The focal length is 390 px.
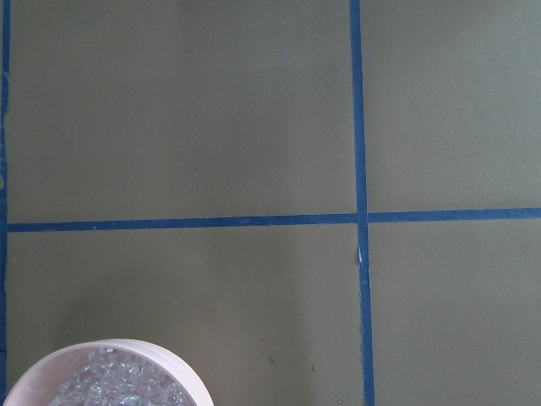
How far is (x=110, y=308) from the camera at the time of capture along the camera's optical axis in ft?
1.41

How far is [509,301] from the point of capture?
1.238 ft

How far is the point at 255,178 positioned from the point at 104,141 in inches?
6.97

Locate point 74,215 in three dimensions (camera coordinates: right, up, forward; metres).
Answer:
(-0.221, -0.015, 0.439)

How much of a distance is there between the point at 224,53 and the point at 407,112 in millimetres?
203

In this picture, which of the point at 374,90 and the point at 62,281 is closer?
the point at 374,90

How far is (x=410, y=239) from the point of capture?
39.1cm

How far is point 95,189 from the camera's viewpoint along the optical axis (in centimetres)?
43.7

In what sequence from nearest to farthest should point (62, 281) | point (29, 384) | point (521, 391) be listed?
point (29, 384) < point (521, 391) < point (62, 281)

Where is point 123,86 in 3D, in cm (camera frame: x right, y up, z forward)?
(-16.5, 12.9, 43.7)

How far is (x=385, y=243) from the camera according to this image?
0.39 meters

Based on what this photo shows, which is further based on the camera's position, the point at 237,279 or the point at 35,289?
the point at 35,289

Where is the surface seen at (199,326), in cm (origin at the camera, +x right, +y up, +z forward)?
(-7.6, -13.2, 41.4)

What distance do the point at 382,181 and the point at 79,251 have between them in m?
0.34

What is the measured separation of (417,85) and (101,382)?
0.43 meters

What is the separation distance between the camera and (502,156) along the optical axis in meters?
0.38

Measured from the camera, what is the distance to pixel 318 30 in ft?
1.35

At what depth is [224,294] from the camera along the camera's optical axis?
0.41 meters

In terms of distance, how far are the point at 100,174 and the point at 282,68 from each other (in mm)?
233

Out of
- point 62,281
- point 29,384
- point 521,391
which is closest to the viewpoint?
point 29,384

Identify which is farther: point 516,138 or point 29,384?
point 516,138

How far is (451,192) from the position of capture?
38.8 cm
